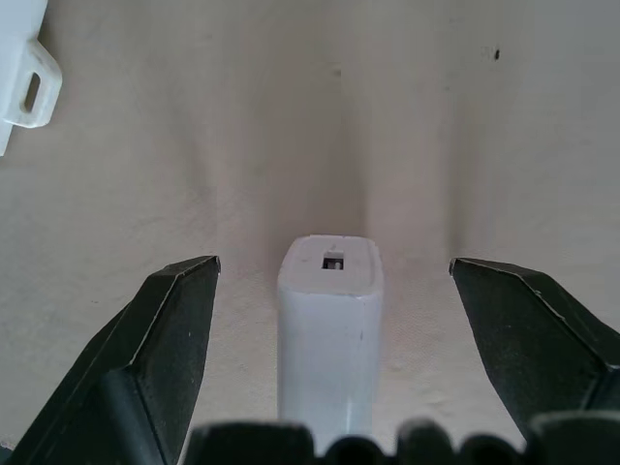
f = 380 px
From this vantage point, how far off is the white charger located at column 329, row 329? roughly 7.5 centimeters
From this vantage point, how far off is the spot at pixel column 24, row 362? roughly 14.3 centimeters
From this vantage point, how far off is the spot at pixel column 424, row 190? roughly 10.7 centimeters
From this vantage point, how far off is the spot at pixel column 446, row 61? roughly 9.8 centimeters
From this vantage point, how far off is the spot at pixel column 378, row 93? roughly 10.1 centimeters
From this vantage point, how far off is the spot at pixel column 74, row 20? roughly 10.3 centimeters
